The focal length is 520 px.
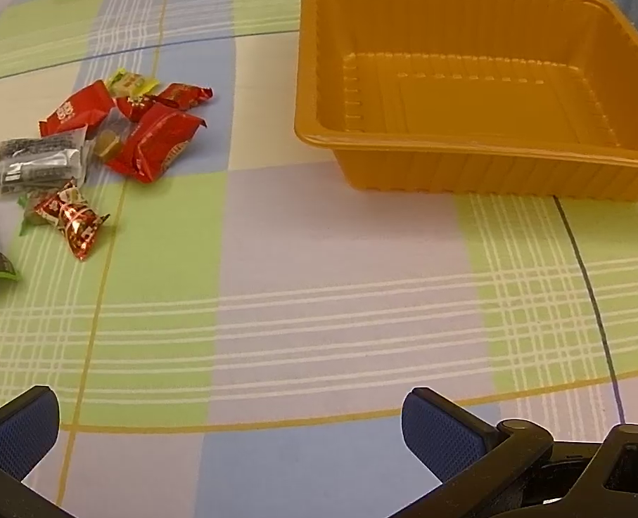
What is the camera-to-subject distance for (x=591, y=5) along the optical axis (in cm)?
37.4

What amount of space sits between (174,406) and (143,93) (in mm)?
261

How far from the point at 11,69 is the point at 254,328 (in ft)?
1.295

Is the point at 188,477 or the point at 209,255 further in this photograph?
the point at 209,255

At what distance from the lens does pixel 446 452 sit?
0.361 ft

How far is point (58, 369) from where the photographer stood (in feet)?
0.870

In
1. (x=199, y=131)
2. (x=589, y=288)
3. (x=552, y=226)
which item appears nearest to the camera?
(x=589, y=288)

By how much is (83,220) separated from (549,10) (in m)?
0.404

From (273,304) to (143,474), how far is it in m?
0.115

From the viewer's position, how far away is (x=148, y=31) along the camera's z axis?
45.9 centimetres

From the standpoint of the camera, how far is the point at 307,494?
0.755ft

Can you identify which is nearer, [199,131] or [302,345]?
[302,345]

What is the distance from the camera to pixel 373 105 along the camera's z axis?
15.08 inches

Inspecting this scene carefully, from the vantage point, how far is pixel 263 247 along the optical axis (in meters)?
0.312

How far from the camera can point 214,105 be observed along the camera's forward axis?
39.1 centimetres

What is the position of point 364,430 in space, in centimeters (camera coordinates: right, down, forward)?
(2.4, 8.3, 24.8)

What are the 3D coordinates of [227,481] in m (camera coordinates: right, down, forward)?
(-0.041, 0.106, 0.233)
